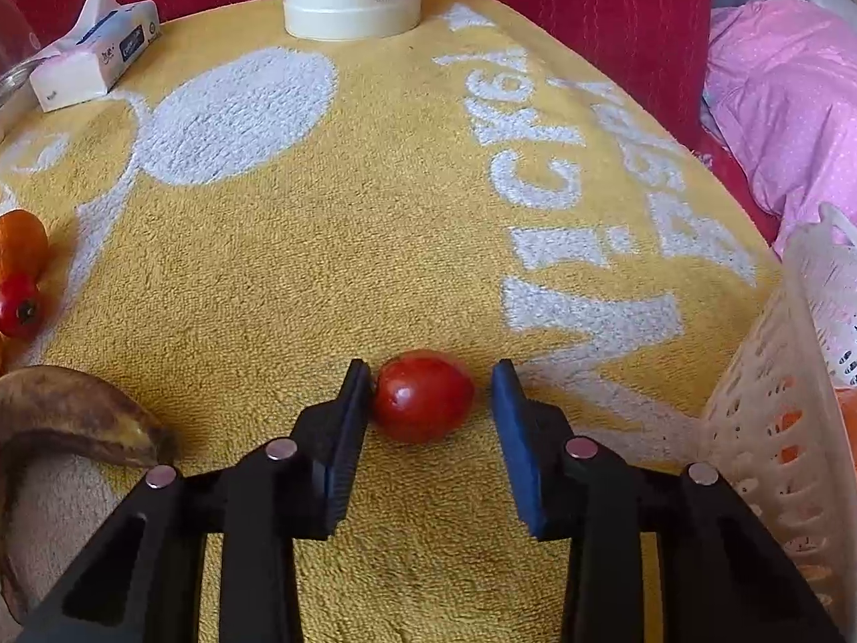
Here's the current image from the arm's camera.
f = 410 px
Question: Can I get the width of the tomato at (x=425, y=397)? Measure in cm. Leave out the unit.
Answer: 2.8

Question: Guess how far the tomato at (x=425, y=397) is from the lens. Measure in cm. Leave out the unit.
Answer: 10.4

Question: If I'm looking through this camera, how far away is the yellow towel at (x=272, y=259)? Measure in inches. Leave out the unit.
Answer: 6.0

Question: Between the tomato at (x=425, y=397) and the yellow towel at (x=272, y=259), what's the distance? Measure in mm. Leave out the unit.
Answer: 86

